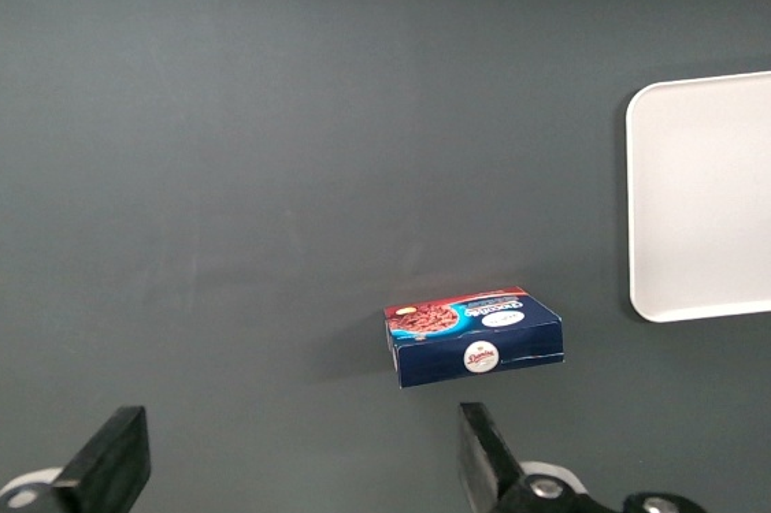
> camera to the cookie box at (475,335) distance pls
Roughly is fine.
48 cm.
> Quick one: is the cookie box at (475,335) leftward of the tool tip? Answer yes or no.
No.
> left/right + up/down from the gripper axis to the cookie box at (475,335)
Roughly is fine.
14 cm to the right / 9 cm down.
